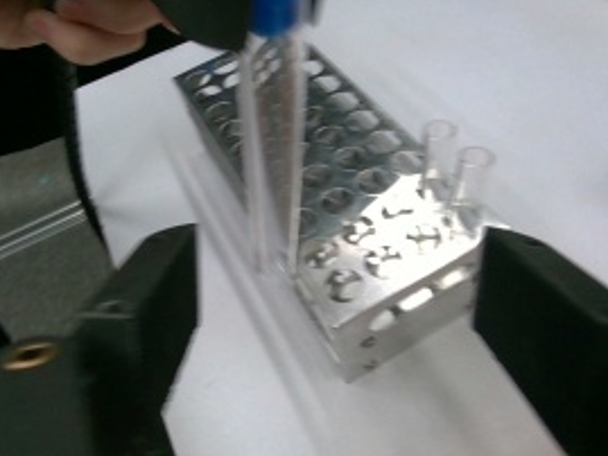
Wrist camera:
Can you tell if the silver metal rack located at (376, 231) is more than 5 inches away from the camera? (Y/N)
Y
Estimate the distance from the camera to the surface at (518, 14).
From where the picture was taken, the surface at (518, 14) is about 18.5 inches away.
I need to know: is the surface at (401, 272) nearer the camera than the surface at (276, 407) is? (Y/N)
Y
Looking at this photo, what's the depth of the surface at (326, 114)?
Measured from the camera, the surface at (326, 114) is 12.4 inches away.
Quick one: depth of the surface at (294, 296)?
The picture puts the surface at (294, 296) at a depth of 12.7 inches.
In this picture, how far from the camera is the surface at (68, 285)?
The camera sees the surface at (68, 285) at a depth of 47.0 inches.
